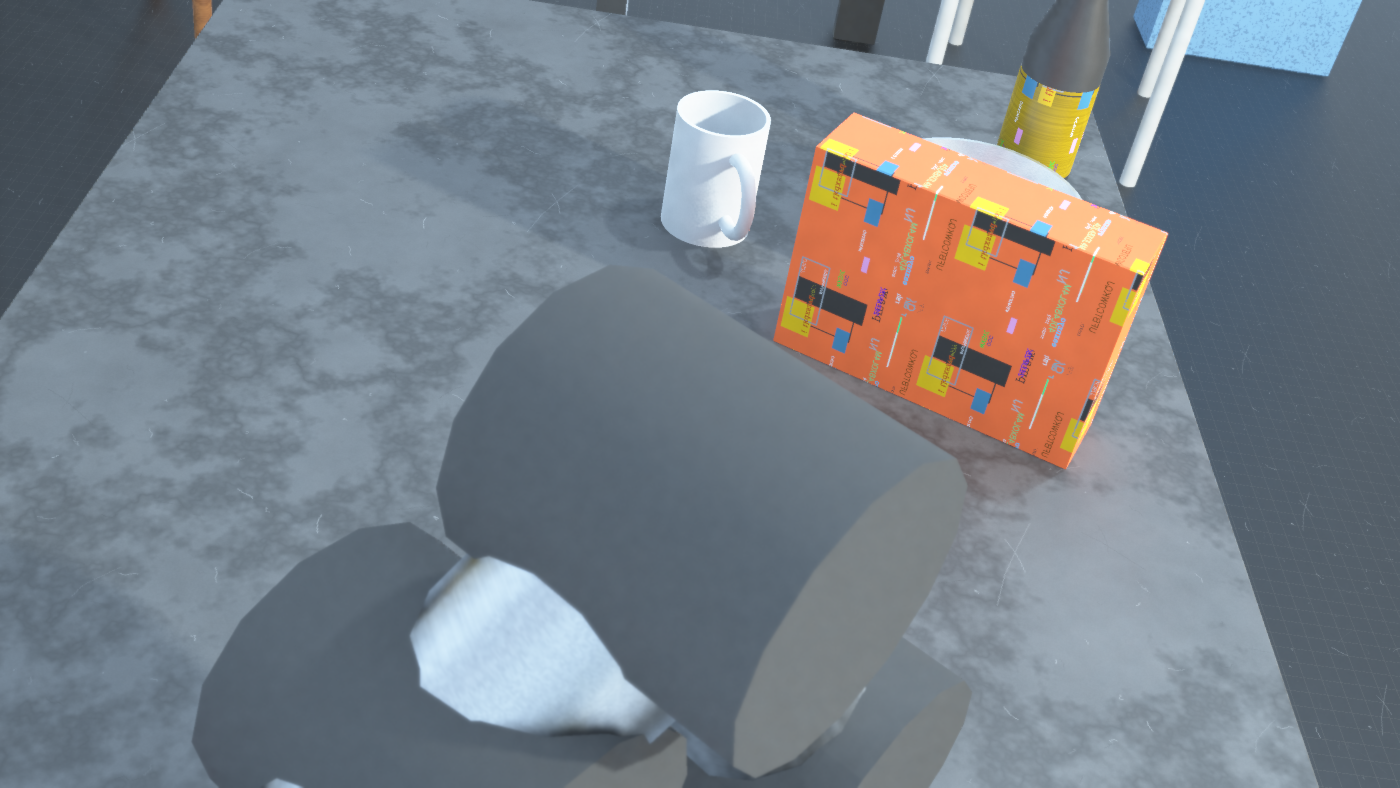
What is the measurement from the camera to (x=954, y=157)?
3.029 feet

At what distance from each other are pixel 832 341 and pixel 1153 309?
0.907 ft

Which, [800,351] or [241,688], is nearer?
[241,688]

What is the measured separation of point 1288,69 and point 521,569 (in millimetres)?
3069

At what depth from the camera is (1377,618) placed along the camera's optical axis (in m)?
1.850

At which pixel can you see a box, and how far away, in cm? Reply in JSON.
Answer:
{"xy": [963, 286], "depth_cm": 91.0}

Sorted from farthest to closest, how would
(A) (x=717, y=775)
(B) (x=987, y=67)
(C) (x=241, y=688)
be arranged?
1. (B) (x=987, y=67)
2. (A) (x=717, y=775)
3. (C) (x=241, y=688)

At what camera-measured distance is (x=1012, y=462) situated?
0.941m

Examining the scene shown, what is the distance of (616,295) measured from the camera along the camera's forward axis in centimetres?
40.4

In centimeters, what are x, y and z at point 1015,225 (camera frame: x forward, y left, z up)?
(87.2, -18.3, 9.8)

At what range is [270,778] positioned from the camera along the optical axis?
0.415 meters

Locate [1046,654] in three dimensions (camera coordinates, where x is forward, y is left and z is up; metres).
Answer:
(0.817, -0.188, -0.141)

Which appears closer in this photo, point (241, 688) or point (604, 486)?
point (604, 486)

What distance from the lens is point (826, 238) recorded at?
0.940 metres

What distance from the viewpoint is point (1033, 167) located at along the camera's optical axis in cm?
110.9

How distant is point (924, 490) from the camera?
38.0 cm

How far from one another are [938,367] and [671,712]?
23.47 inches

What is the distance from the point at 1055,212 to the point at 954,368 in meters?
0.118
